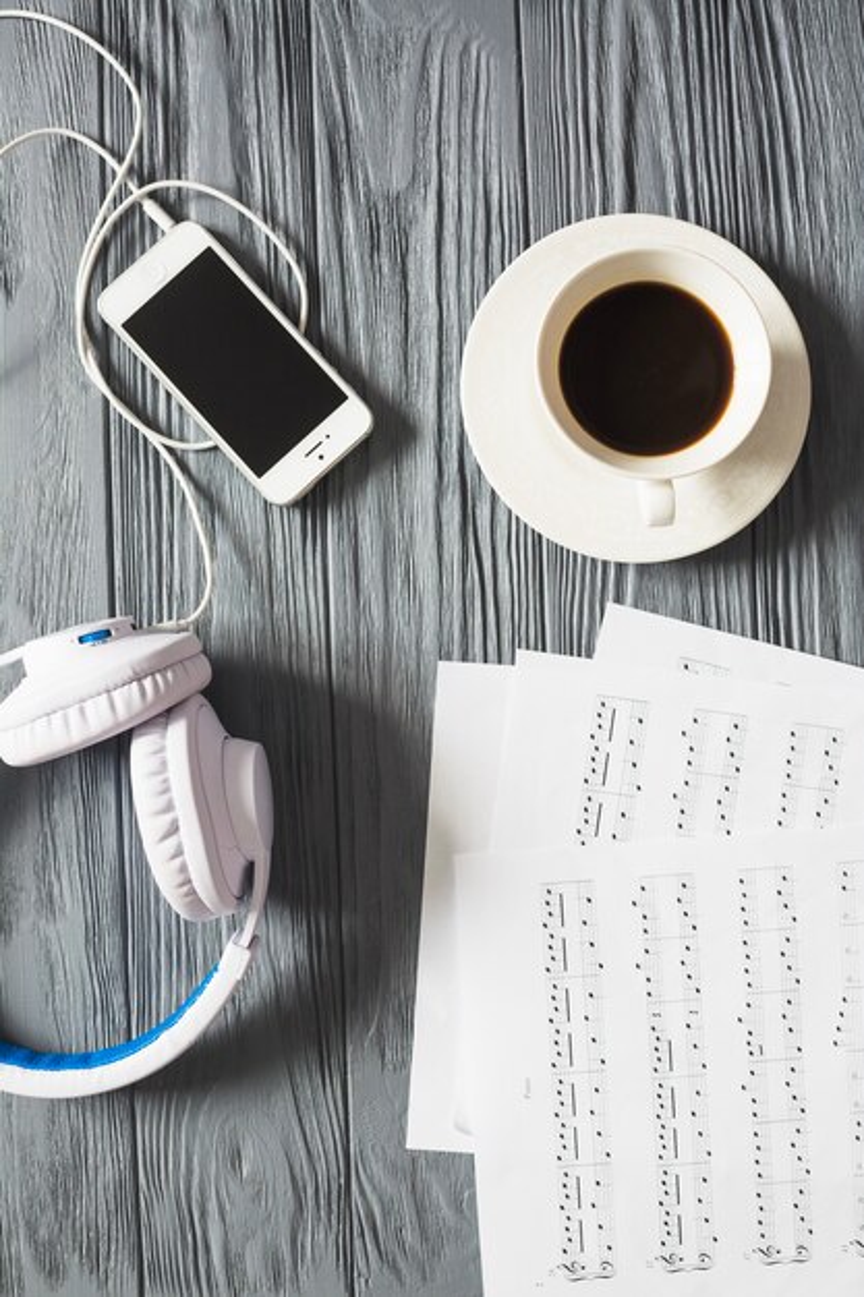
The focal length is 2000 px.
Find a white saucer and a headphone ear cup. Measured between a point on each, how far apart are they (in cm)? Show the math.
White saucer: at (562, 465), depth ≈ 86.4 cm
Headphone ear cup: at (187, 811), depth ≈ 81.6 cm
Offset in the image plane ≈ 21.3 cm
Depth offset = 86.4 − 81.6 = 4.8 cm
Straight-line distance = √(offset in the image plane² + depth offset²) = √(21.3² + 4.8²) = 21.8 cm
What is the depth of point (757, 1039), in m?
0.882
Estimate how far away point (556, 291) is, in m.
0.863
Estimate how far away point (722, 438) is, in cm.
83.3
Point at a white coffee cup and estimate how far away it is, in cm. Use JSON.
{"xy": [742, 373], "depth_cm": 83.8}
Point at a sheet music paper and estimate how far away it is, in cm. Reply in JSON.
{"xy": [448, 838], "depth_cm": 88.6}
